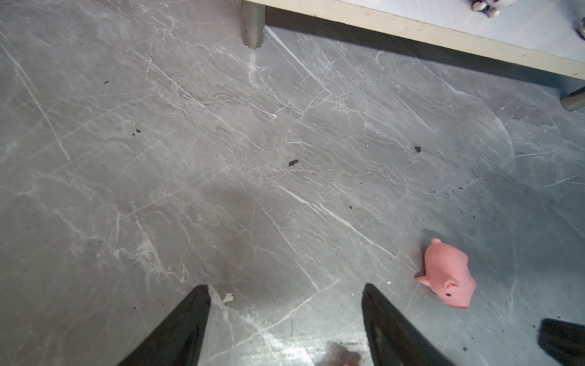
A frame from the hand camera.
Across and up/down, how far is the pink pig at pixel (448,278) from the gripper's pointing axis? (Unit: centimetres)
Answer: 13.1 cm to the right / 5.2 cm down
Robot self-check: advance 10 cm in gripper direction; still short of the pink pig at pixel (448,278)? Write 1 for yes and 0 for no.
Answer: 0
